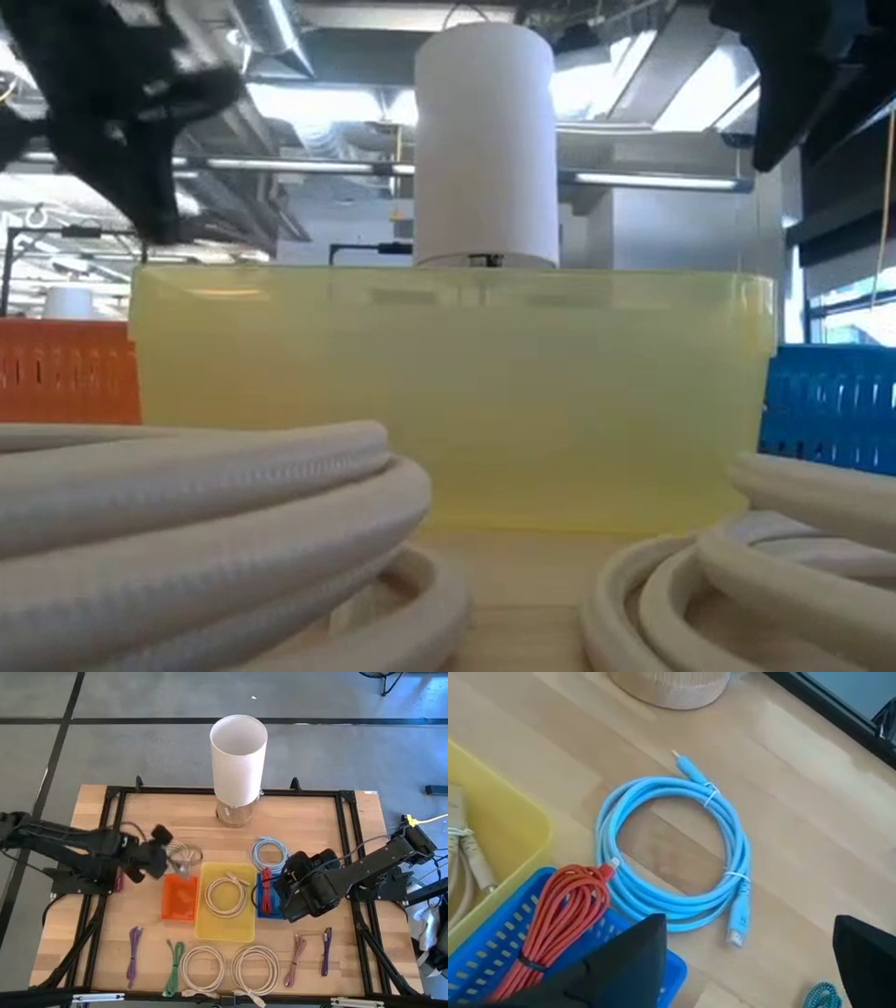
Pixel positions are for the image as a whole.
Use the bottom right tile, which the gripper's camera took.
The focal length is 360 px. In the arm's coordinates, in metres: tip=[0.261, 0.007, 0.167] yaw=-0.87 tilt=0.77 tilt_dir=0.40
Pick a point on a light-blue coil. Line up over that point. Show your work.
Light-blue coil: pixel (672, 853)
Going straight down, the gripper lands at: (678, 969)
Offset right in the image ≈ 0.000 m
Offset up in the image ≈ 0.104 m
Image right, in the arm's axes = (cos(yaw), sin(yaw)) = (cos(-0.87), sin(-0.87)) = (0.645, -0.764)
Image up, in the arm's axes = (-sin(yaw), cos(yaw)) = (0.764, 0.645)
Move = offset right · image right + offset up · image up = 0.000 · (0.645, -0.764) + 0.104 · (0.764, 0.645) = (0.079, 0.067) m
New position = tip + move = (0.261, 0.007) + (0.079, 0.067) = (0.340, 0.074) m
Length of the move = √(0.079² + 0.067²) = 0.104 m
Already lined up (within 0.02 m)? 0.104 ≥ 0.02, so no
